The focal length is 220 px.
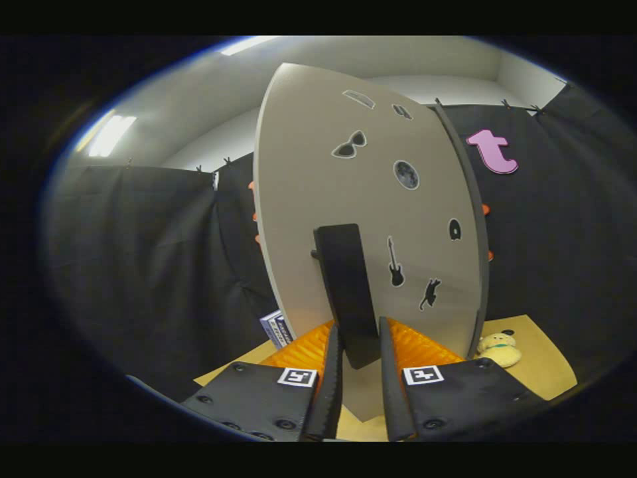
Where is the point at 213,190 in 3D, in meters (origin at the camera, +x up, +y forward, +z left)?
(0.364, 1.287, 0.700)

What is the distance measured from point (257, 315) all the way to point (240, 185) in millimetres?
905

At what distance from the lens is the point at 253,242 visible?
1.21 metres

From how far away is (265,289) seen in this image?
1.22m

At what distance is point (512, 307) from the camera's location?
2.044 ft

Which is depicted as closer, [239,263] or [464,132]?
[464,132]

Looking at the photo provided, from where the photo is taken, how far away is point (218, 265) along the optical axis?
122.1 centimetres

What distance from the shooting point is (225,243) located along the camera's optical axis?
4.142ft

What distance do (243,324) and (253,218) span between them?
0.74 m

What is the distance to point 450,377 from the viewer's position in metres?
0.05

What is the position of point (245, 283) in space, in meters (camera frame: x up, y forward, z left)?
(-0.298, 1.254, 0.456)

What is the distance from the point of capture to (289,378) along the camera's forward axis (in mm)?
67

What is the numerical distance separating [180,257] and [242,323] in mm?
588

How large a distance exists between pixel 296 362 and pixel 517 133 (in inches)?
46.69

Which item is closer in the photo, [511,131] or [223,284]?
[511,131]

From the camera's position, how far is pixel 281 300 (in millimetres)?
130

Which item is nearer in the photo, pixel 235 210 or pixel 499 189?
pixel 499 189
